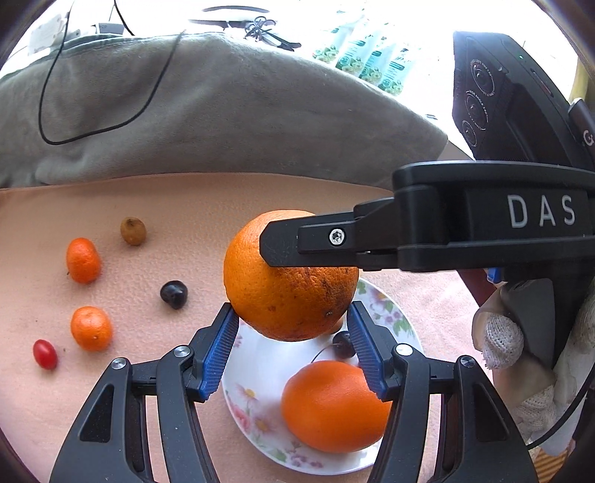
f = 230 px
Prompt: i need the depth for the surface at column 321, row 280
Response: 0.100 m

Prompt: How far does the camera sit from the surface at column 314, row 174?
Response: 0.349 m

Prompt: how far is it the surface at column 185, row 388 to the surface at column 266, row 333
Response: 0.054 m

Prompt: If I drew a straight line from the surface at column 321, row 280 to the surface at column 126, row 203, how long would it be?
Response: 0.250 m

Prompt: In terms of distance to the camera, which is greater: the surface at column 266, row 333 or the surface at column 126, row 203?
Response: The surface at column 126, row 203

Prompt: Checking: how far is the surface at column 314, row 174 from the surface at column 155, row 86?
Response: 0.263 m

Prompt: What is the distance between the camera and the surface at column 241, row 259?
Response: 0.104 m

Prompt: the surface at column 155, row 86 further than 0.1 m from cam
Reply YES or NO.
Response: YES

